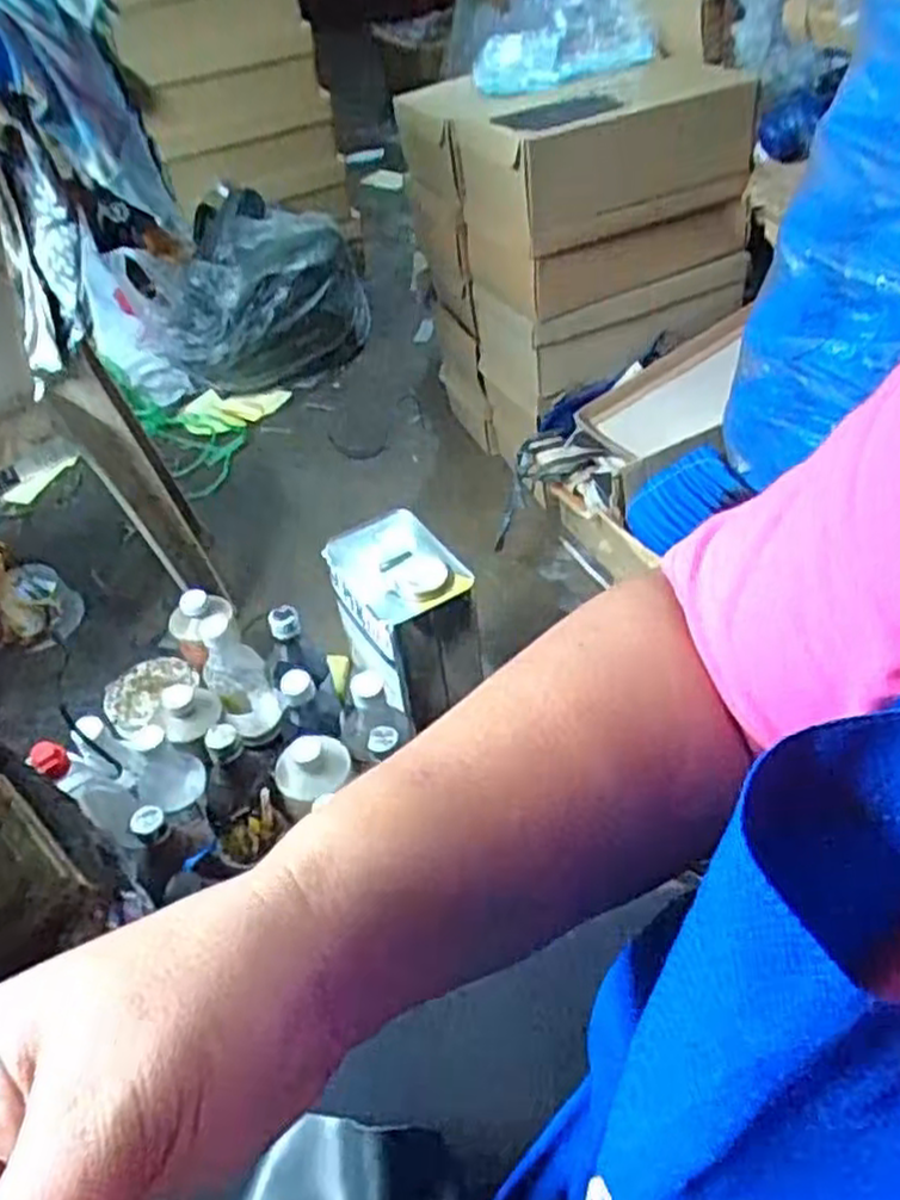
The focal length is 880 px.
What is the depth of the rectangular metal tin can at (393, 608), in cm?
95.9
